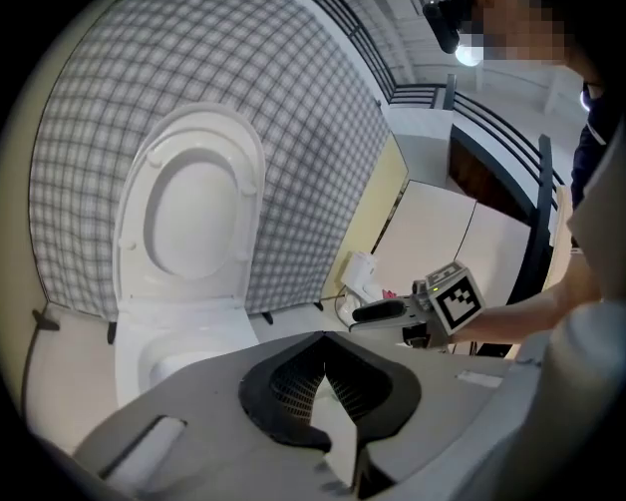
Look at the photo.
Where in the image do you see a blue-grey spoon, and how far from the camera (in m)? I can't see the blue-grey spoon here.
